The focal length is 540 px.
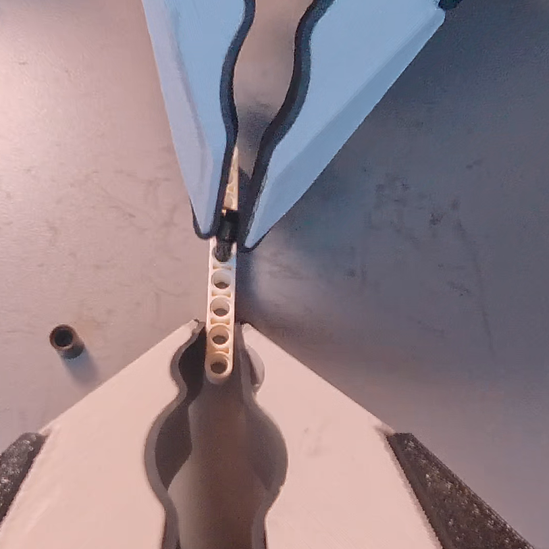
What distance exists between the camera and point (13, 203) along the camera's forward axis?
0.533 ft

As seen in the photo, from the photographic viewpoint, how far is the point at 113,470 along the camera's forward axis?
0.269 ft

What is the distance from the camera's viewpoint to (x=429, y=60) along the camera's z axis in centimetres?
20.4

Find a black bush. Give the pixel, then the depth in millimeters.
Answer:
(65,342), 145 millimeters

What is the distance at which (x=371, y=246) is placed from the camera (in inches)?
6.77

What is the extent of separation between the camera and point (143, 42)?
0.630 ft

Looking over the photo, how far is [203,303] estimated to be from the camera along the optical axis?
157mm

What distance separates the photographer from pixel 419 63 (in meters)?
0.20

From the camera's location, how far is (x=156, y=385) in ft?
0.35
